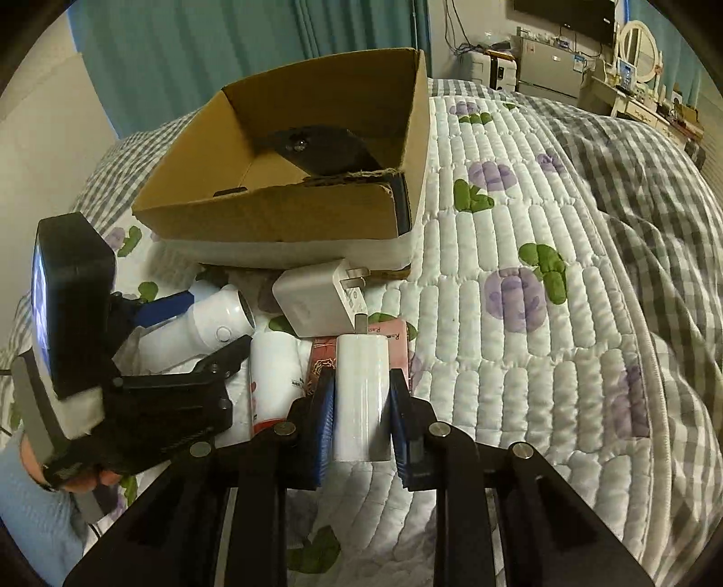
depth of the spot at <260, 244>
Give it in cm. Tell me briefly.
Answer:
17.8cm.
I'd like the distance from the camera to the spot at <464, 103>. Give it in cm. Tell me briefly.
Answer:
29.5cm or so.
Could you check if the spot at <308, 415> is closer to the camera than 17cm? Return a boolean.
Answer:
True
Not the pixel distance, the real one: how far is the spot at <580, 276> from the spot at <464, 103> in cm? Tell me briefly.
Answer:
Around 30.3cm, point to point.
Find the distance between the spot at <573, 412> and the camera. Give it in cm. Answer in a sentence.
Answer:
Its depth is about 10.2cm.
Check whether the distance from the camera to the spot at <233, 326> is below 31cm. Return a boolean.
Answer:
True
